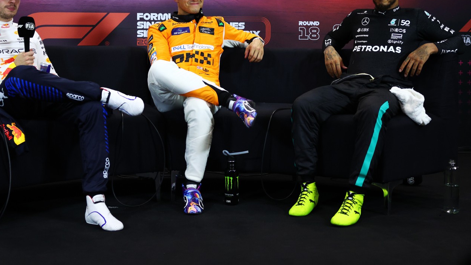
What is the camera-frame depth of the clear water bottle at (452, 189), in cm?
251.4
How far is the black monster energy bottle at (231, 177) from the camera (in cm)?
262.9
